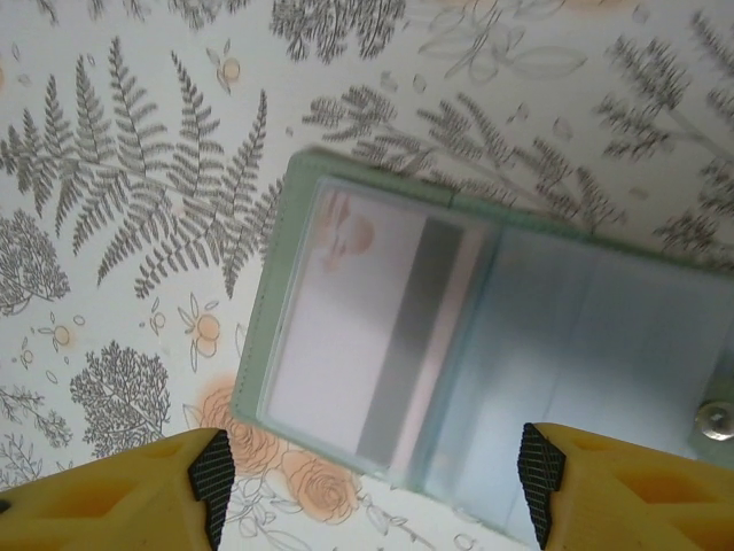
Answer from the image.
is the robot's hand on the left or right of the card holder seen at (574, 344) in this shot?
left
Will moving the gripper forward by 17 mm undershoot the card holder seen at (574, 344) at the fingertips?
Yes.
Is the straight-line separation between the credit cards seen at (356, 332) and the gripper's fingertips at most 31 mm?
No.
